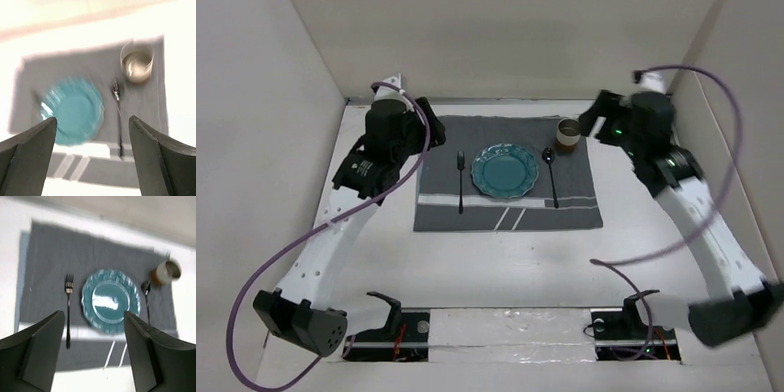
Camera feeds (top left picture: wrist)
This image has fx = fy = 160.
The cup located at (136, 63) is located 13 inches from the end effector's fingertips.
